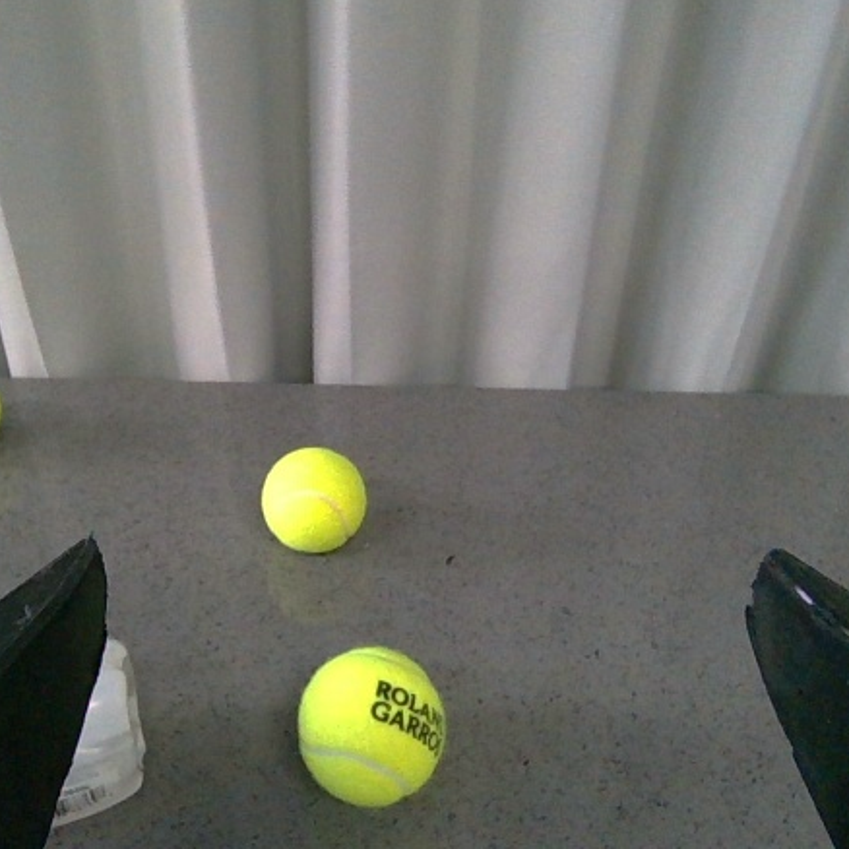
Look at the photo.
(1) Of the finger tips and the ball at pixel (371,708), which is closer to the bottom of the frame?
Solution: the ball at pixel (371,708)
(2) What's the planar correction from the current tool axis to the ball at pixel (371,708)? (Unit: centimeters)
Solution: left 0.0 cm and down 21.7 cm
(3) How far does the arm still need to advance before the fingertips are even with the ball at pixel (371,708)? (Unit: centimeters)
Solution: approx. 14.6 cm
